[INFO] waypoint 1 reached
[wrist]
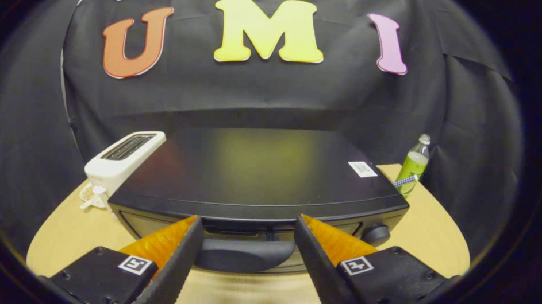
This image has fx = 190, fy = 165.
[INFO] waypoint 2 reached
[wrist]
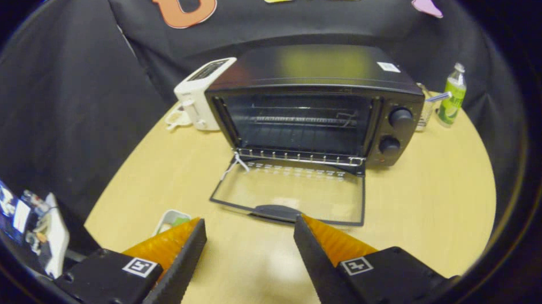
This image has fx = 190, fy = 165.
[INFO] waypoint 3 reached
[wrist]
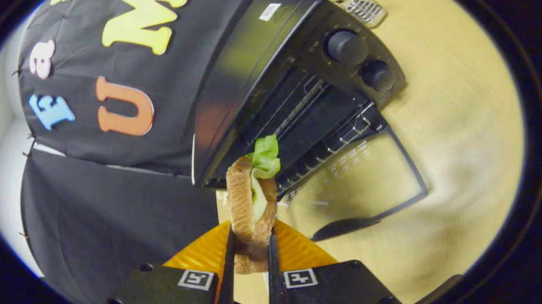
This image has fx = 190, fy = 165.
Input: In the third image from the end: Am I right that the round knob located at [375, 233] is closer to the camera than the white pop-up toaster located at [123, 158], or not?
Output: yes
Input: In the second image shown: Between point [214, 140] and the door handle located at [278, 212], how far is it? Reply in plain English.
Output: About 29.6 centimeters apart.
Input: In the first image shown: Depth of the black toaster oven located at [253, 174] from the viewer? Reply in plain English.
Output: Roughly 20.1 centimeters.
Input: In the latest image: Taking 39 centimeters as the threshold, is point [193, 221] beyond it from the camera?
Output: yes
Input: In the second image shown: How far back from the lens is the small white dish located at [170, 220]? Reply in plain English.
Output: It's roughly 28.9 centimeters from the lens.
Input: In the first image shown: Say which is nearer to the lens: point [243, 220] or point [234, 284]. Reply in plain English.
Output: That's point [243, 220].
